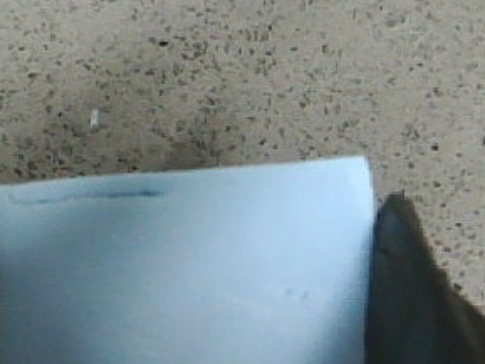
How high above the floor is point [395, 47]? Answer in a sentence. Its height is 0 mm.
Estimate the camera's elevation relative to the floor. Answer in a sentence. It's 265 mm up.
